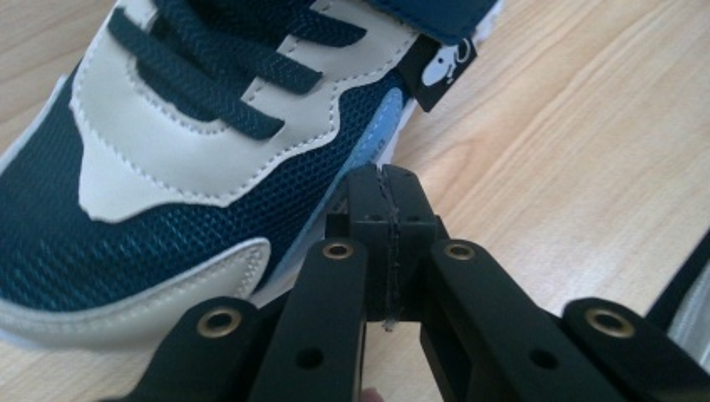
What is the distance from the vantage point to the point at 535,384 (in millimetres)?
47

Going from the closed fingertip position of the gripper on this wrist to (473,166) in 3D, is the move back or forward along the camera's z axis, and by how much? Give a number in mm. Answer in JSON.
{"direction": "forward", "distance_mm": 45}

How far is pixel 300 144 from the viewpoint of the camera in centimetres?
10.7

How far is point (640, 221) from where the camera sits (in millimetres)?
158

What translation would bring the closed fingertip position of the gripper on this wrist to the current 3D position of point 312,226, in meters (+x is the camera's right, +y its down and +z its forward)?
(-0.018, 0.013, 0.009)

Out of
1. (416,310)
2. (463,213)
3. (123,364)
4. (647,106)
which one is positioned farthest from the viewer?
(647,106)

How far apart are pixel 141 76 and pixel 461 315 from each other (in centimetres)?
10.3

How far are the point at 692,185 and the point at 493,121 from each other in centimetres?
10.0

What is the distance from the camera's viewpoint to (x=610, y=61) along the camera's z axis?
17.8 centimetres

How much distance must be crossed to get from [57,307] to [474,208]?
137 millimetres

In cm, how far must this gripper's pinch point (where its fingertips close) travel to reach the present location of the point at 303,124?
2.7

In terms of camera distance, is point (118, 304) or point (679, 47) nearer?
point (118, 304)

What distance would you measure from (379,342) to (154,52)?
0.381ft

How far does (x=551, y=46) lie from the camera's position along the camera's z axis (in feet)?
0.573

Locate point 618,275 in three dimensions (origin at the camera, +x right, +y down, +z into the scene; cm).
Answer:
(11.0, 3.1, 15.1)

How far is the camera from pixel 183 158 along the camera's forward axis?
0.100 meters

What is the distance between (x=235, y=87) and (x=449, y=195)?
9.0 centimetres

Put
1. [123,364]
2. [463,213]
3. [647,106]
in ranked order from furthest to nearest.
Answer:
[647,106]
[463,213]
[123,364]

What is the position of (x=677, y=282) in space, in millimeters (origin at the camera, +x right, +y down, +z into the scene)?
(138, 35, 154)

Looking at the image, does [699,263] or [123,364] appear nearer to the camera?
[123,364]

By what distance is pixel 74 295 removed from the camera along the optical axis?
88mm

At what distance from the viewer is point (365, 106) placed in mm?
113

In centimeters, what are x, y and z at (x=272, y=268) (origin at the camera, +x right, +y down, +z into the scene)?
(-2.6, 2.1, 11.3)

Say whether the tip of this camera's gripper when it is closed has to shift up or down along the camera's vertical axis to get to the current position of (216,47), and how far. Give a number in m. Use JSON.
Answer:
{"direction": "up", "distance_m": 0.039}

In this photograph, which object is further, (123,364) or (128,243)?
(123,364)

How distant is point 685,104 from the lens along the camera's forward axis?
0.178 m

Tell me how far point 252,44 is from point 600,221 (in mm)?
155
